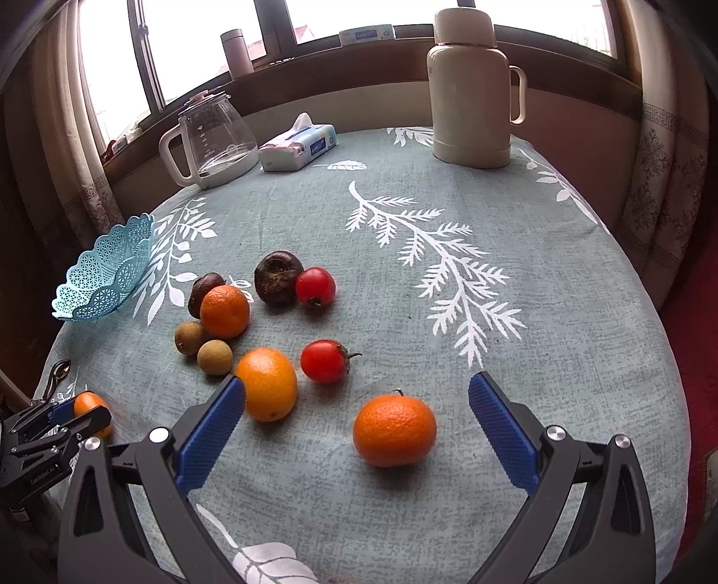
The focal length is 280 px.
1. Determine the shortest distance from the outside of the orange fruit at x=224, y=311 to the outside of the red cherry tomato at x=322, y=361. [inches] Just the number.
2.5
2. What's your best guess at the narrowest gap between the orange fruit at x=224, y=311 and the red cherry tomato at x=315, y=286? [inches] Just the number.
1.5
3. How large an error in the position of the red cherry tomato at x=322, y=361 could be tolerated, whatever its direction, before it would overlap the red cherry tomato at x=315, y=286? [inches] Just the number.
1.5
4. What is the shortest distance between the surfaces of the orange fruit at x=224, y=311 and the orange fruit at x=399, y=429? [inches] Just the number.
4.6
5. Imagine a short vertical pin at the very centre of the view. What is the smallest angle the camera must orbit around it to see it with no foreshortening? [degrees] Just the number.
45
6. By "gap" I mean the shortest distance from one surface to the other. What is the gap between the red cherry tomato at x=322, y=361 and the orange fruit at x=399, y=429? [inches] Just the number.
1.4
